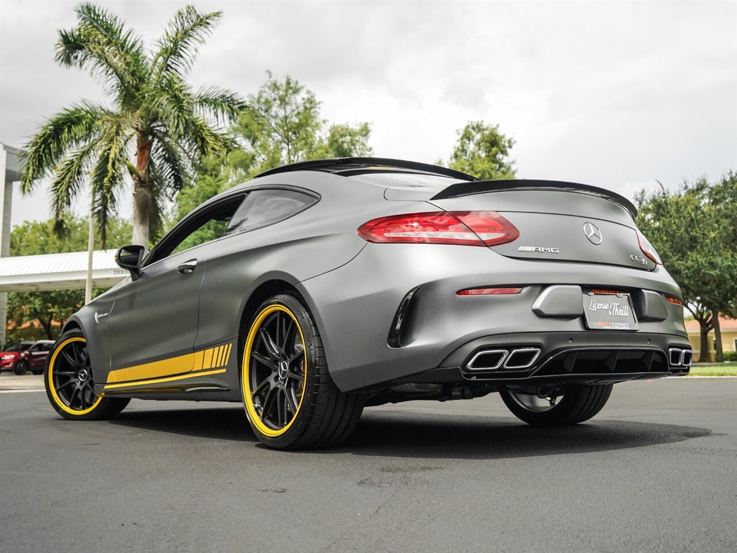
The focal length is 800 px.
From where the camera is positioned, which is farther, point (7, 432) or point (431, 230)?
point (7, 432)

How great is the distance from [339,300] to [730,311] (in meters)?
40.4

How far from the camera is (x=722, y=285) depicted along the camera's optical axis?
38.1m

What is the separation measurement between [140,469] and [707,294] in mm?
38811

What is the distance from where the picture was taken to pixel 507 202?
4238 millimetres

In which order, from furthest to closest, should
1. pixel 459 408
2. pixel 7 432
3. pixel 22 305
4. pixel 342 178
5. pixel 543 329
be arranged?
pixel 22 305 > pixel 459 408 > pixel 7 432 > pixel 342 178 > pixel 543 329

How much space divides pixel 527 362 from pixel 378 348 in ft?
2.41

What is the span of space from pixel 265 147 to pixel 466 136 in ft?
45.5

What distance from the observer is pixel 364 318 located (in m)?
4.06

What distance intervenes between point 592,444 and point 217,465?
2146mm

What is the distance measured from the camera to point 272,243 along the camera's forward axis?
476cm

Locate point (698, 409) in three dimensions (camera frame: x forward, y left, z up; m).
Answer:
(7.52, -3.09, -1.25)

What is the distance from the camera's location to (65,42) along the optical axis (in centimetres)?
2269

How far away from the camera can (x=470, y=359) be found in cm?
385

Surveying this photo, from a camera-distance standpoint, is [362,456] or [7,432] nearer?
[362,456]

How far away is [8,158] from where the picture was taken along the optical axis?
196 feet

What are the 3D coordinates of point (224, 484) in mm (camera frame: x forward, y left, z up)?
(3680, 661, -951)

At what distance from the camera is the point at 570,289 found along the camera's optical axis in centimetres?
407

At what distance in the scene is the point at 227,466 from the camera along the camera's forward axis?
13.6ft

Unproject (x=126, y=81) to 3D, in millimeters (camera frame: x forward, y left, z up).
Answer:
(22453, 6769, 5449)

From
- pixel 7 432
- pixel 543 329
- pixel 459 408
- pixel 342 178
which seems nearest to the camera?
pixel 543 329

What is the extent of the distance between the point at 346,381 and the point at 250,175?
87.2 feet

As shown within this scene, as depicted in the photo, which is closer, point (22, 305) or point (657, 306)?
point (657, 306)
